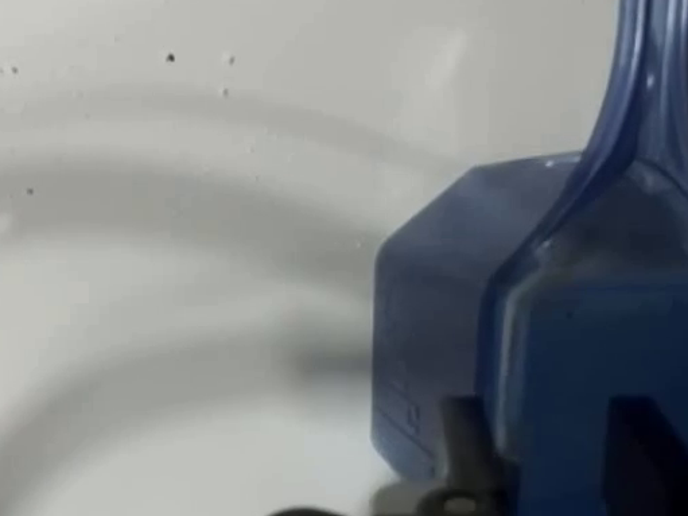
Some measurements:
Looking through the camera, the spot at (263, 439) is about 0.23 metres away.
The spot at (241, 101) lies at roughly 0.22 metres from the camera.
The spot at (533, 49) is at a depth of 0.24 metres.
The spot at (179, 398) has a depth from the camera of 0.22 metres.
As the crow flies, the spot at (171, 468) to the spot at (185, 345) is 0.03 metres.
From the lens, the spot at (357, 252) is about 0.23 metres away.
